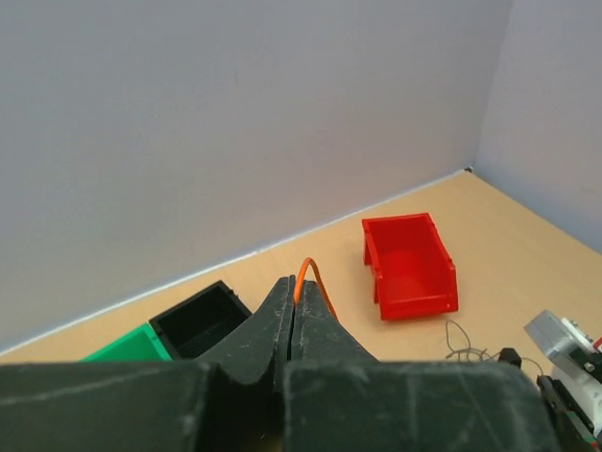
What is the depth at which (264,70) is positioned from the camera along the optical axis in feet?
1.967

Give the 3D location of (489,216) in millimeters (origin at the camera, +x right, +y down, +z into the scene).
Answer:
(381, -19, 809)

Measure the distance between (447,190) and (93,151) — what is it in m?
0.685

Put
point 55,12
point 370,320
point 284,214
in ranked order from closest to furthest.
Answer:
point 55,12 → point 370,320 → point 284,214

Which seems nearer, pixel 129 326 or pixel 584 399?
pixel 584 399

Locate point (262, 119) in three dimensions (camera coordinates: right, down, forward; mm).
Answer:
(-60, -165, 643)

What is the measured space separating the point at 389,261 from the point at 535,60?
1.482 ft

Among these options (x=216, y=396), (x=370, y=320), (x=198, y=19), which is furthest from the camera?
(x=370, y=320)

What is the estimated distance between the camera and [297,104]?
2.154ft

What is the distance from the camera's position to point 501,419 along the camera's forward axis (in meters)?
0.030

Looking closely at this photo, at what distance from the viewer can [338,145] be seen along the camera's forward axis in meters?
0.740

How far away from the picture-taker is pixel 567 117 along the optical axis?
28.16 inches

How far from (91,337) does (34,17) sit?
0.457 m

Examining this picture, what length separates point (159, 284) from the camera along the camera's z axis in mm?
730

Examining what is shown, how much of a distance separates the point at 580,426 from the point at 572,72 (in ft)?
2.064

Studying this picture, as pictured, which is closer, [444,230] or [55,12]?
[55,12]

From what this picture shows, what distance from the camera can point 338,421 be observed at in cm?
3.0

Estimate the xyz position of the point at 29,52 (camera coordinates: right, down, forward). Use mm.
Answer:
(-298, -190, 463)

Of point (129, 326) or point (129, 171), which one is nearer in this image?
point (129, 171)

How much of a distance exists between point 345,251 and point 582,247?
1.421 feet

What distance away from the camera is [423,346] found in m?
0.597

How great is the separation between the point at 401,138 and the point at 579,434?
62.0cm

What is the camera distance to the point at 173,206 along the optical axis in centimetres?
65.8
